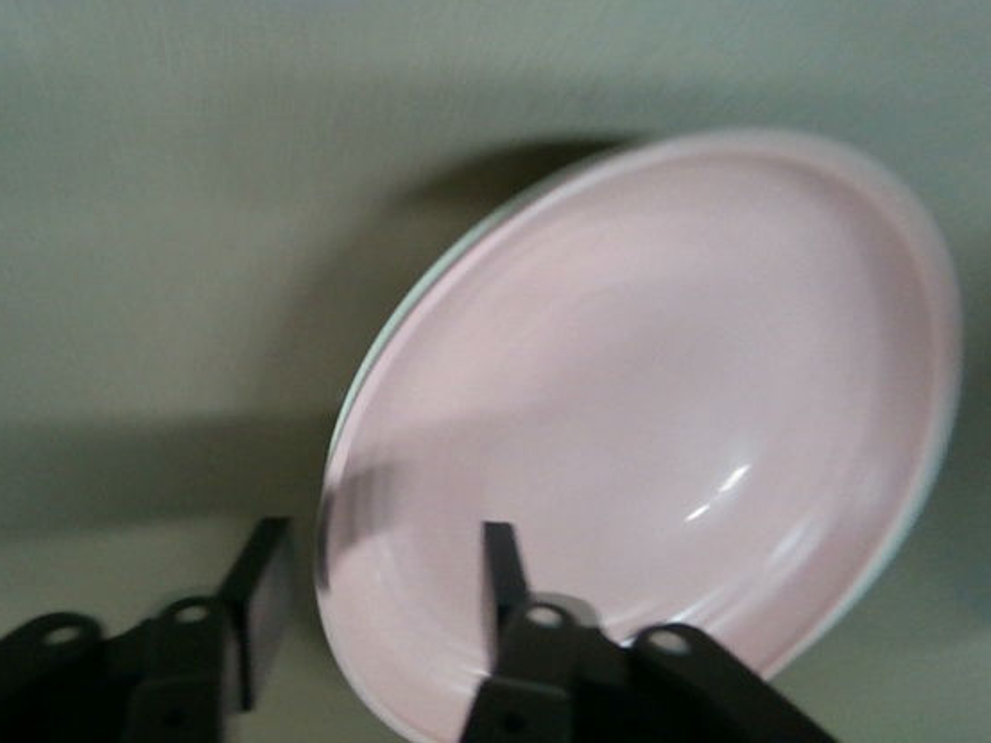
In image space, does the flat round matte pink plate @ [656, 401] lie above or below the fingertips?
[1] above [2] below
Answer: [1] above
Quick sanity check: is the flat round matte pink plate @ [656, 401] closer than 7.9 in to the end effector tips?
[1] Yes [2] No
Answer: [1] Yes
